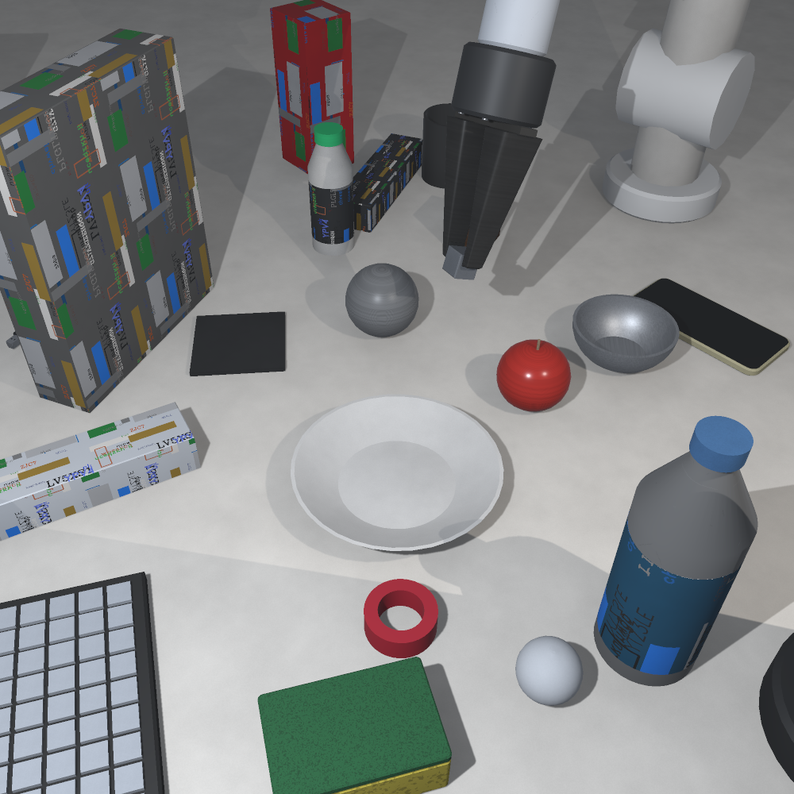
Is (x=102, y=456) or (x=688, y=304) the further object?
(x=688, y=304)

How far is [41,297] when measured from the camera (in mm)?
660

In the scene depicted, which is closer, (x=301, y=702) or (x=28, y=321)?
(x=301, y=702)

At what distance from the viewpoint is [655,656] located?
0.529 m

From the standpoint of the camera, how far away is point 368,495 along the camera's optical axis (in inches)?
26.29

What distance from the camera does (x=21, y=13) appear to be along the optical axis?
1.513 m

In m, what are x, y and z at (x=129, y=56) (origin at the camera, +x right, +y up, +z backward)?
(-0.216, 0.276, -0.676)

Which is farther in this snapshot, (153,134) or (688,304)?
(688,304)

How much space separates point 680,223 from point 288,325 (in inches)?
19.37

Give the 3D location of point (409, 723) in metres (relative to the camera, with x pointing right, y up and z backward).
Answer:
(0.007, -0.192, -0.489)

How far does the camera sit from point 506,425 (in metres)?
0.734

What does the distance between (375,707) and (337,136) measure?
57.6 centimetres

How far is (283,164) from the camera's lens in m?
1.093

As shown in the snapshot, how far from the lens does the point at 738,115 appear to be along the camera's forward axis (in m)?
0.965

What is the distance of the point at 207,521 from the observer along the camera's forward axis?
25.63 inches

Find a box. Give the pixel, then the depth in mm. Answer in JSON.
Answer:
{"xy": [384, 179], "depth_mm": 994}

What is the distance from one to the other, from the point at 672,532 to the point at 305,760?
0.243 meters

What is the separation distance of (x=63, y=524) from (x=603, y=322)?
524 mm
